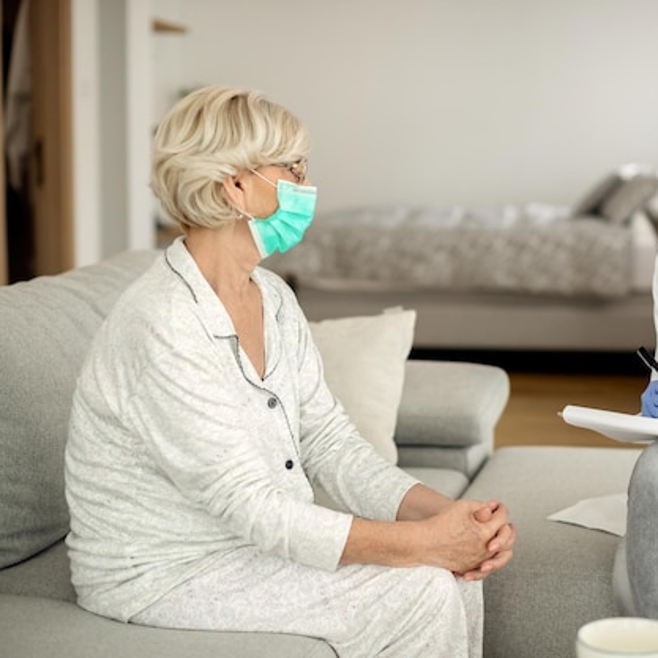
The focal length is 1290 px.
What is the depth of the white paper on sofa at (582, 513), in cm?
245.9
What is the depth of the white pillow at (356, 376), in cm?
280.9
